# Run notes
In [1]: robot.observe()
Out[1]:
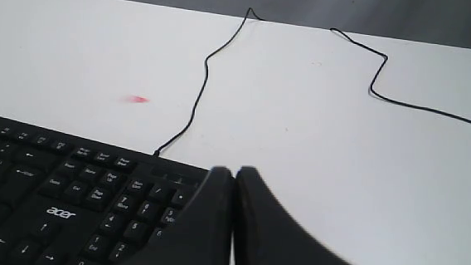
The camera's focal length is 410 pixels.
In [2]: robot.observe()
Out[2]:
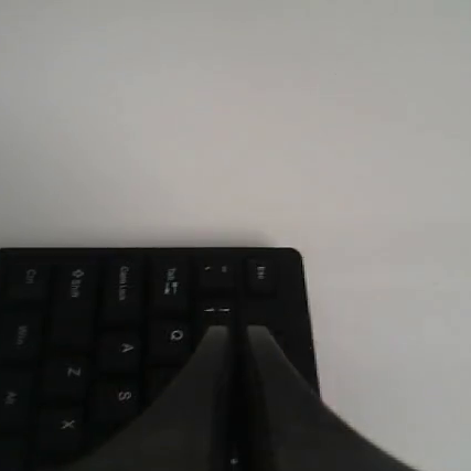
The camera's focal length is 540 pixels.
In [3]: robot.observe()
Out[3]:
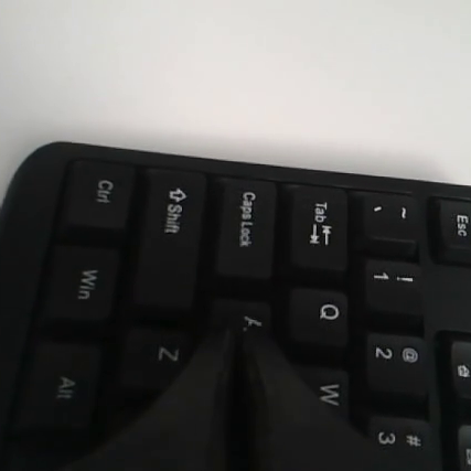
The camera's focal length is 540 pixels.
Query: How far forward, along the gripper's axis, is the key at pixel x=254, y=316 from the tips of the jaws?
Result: 1.6 centimetres.
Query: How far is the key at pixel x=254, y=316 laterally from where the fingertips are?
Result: Right by 0.5 centimetres.
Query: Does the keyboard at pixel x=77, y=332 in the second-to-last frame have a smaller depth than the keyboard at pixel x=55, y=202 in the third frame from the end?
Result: Yes.
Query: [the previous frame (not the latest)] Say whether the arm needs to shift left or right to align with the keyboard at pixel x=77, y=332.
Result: Left.
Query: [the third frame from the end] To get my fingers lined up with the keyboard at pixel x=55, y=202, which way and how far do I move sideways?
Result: Left by 12.6 centimetres.
